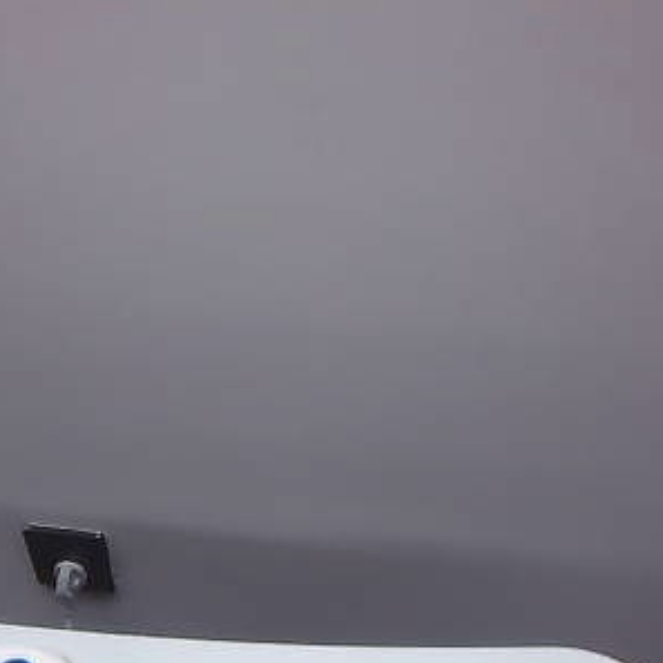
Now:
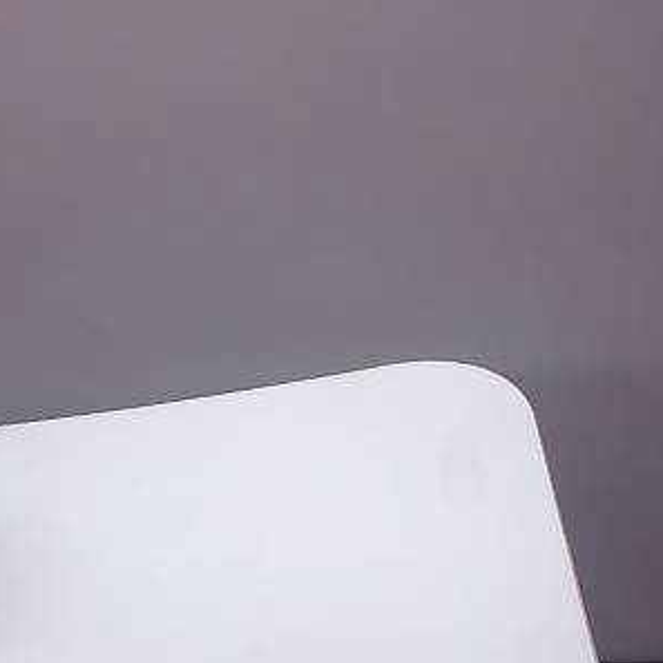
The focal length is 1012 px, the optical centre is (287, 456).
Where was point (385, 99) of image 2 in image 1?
[568, 325]
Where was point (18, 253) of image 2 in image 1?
[204, 395]
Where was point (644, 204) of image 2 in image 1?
out of view
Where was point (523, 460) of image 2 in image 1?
out of view
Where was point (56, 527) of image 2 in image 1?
out of view
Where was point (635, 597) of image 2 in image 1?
out of view
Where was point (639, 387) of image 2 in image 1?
out of view
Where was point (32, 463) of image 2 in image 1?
out of view
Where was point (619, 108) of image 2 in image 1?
out of view
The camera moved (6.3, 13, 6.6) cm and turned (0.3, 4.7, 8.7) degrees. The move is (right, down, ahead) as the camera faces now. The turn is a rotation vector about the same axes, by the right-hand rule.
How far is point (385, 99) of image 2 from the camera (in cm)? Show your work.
In image 1: (568, 325)
Lens distortion: small
Corrected for the turn = (568, 325) rotated by (-0.3, -4.7, -8.7) degrees = (458, 299)
Shift in y = 299 − 99 = 200 px
Pixels from centre = 299 − 456 = -157 px
Depth = (focal length × move down − pixels from centre × move ahead) / shift = (1012 × 13 − (-157) × 6.6) / 200 = (13156 − (-1036.2)) / 200 = 14192.2 / 200 = 71.0 cm
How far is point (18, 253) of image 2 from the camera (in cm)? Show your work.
In image 1: (204, 395)
Lens distortion: small
Corrected for the turn = (204, 395) rotated by (-0.3, -4.7, -8.7) degrees = (112, 419)
Shift in y = 419 − 253 = 166 px
Pixels from centre = 419 − 456 = -37 px
Depth = (focal length × move down − pixels from centre × move ahead) / shift = (1012 × 13 − (-37) × 6.6) / 166 = (13156 − (-244.2)) / 166 = 13400.2 / 166 = 80.7 cm
